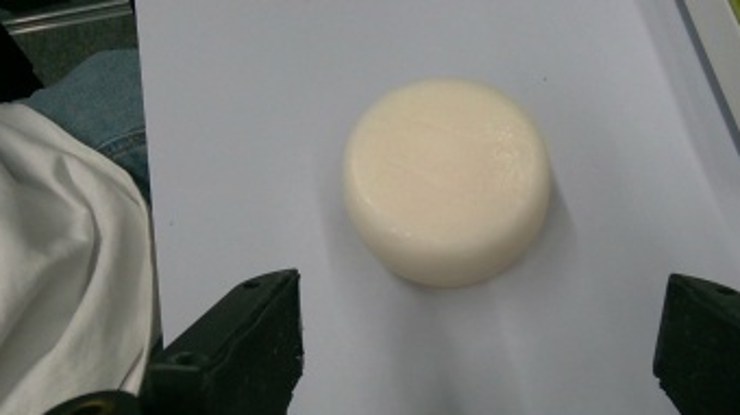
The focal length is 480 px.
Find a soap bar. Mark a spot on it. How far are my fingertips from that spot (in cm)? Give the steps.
Where the fingertips would meet: pixel (469, 288), depth ≈ 11.2 cm
Soap bar: pixel (445, 179), depth ≈ 13.7 cm
Forward = object depth − fingertip depth = 13.7 − 11.2 = 2.5 cm
Right of the fingertips ≈ -0.5 cm
Down from the fingertips ≈ -3.0 cm
Straight-line distance = √(forward² + right² + down²) = √(2.5² + (-0.5)² + (-3.0)²) = 3.9 cm
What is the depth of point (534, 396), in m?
0.153
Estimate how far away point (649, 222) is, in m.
0.171
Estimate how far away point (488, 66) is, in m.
0.194
